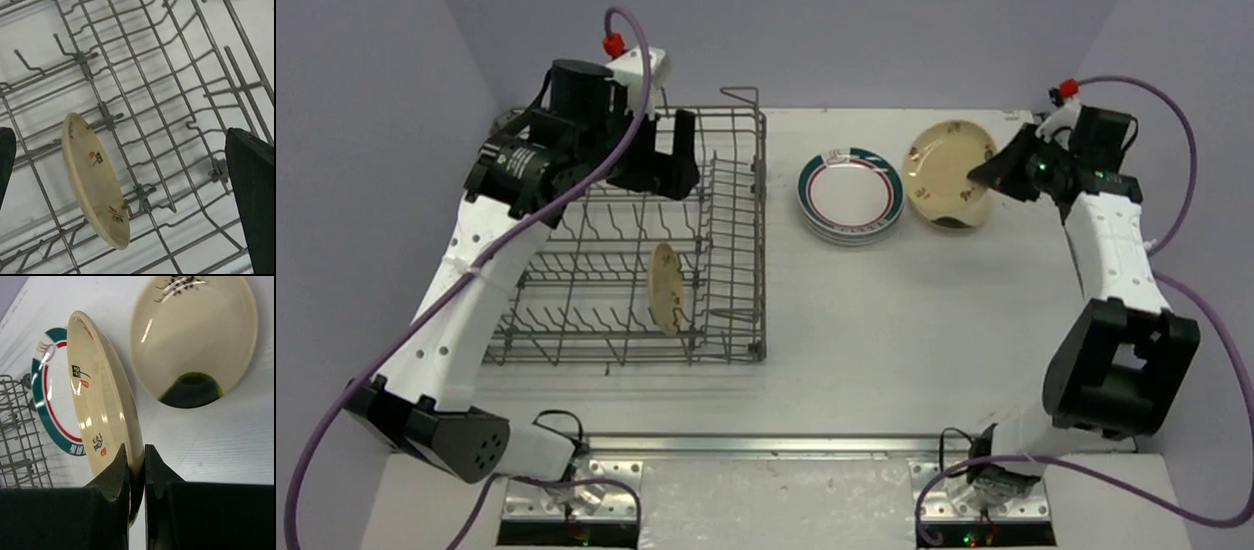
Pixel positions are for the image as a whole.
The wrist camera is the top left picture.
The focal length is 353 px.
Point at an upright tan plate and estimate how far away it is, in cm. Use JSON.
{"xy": [96, 181], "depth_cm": 40.8}
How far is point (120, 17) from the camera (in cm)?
48.8
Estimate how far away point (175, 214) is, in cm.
47.8
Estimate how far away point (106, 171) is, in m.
0.437
